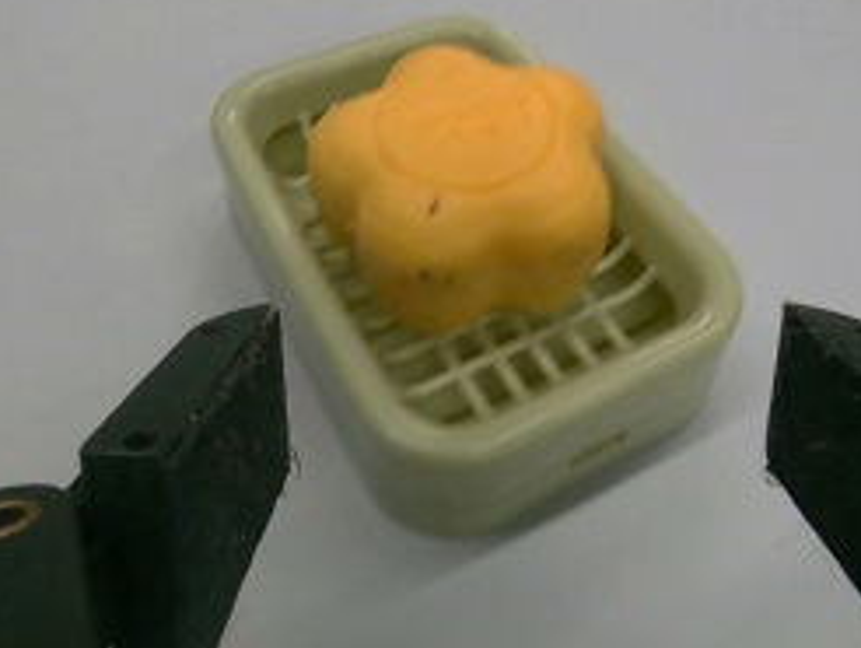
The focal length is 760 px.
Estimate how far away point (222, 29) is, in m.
0.257
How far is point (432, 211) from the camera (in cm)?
14.1
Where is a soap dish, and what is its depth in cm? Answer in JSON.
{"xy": [495, 457], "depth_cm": 13.4}
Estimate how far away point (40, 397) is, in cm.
17.2
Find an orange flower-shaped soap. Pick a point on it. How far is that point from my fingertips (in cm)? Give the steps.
Where the fingertips would meet: at (513, 362), depth ~ 11.4 cm
Orange flower-shaped soap: at (456, 159), depth ~ 14.4 cm
Forward = object depth - fingertip depth = 14.4 - 11.4 = 3.0 cm
Right of the fingertips ~ -0.8 cm
Down from the fingertips ~ -3.6 cm
Total distance = sqrt(forward**2 + right**2 + down**2) = sqrt(3.0**2 + (-0.8)**2 + (-3.6)**2) = 4.8 cm
